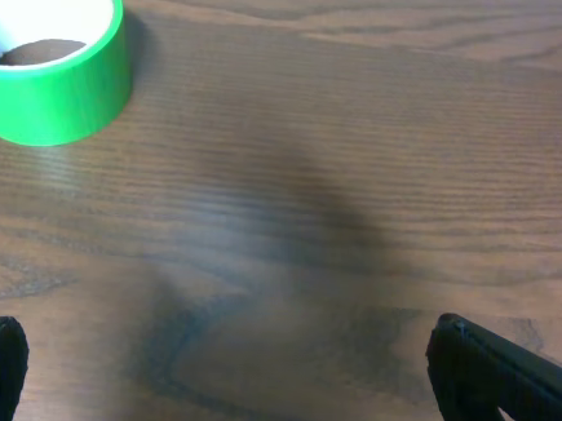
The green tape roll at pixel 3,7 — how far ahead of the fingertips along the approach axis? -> 17.9 cm
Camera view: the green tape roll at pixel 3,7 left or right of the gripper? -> left
